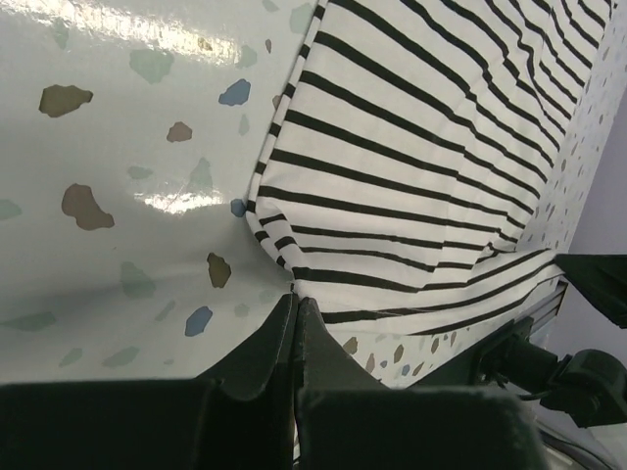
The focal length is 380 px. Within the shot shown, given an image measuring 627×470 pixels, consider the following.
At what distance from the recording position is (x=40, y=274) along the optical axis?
0.128 meters

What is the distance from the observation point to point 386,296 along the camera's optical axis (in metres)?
0.277

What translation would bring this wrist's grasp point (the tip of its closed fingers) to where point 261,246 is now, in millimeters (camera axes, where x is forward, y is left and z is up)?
(42, 21, 20)

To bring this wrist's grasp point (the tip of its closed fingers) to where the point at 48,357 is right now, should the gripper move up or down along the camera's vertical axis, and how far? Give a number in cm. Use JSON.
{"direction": "down", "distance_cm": 1.9}

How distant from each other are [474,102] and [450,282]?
15.5 cm

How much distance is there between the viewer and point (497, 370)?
0.525m

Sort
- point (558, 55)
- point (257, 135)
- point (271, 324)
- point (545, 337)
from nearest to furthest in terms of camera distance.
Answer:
point (271, 324)
point (257, 135)
point (558, 55)
point (545, 337)

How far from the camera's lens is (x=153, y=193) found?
146 mm

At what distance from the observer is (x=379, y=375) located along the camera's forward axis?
1.062 ft

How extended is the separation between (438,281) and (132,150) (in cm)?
26.6

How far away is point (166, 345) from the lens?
0.560 ft

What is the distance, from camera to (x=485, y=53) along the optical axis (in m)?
0.262

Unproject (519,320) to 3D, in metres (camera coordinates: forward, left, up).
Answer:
(0.585, -0.309, -0.127)

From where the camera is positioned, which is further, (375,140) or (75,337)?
(375,140)

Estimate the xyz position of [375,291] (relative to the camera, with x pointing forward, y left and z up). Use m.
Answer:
(0.265, -0.039, -0.037)

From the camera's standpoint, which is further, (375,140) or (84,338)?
(375,140)

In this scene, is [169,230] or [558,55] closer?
[169,230]

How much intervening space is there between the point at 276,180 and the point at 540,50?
0.289m

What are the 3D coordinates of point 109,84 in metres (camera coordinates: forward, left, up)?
(0.124, 0.069, 0.051)

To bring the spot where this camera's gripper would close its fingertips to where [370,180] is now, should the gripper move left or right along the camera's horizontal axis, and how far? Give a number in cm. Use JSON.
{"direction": "right", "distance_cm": 3.9}

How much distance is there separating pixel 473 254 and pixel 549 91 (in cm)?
17.8

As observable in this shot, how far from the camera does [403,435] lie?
30 mm

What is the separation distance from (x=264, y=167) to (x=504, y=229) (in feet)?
1.068

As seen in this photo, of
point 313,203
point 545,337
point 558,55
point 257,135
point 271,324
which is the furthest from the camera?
point 545,337

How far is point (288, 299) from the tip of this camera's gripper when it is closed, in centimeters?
1.6

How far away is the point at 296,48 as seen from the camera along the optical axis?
16.9 cm

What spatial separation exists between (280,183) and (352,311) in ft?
0.358
